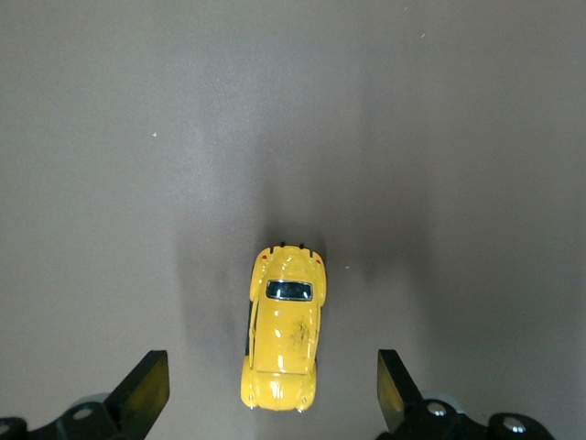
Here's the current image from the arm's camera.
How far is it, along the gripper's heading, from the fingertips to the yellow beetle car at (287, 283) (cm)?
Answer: About 3.7 centimeters.
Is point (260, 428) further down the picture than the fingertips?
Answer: Yes.
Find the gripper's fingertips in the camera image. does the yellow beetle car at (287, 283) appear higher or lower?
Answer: In the camera image, the yellow beetle car at (287, 283) appears higher than the gripper's fingertips.
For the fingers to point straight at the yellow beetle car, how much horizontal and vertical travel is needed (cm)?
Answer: The move is 0.6 centimeters to the right and 2.6 centimeters up.
